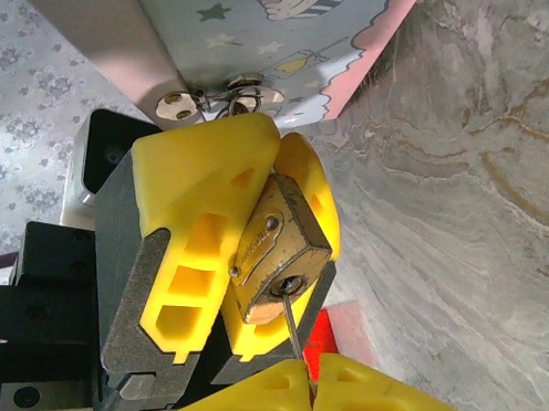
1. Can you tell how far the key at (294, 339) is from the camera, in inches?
4.2
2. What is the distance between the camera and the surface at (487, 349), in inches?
4.7
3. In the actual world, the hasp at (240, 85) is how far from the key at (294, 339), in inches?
2.9
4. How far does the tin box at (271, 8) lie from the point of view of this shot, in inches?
3.6
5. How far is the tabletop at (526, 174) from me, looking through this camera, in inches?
3.4
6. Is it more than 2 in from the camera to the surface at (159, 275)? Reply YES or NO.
YES
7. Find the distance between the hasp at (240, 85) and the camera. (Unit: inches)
5.0
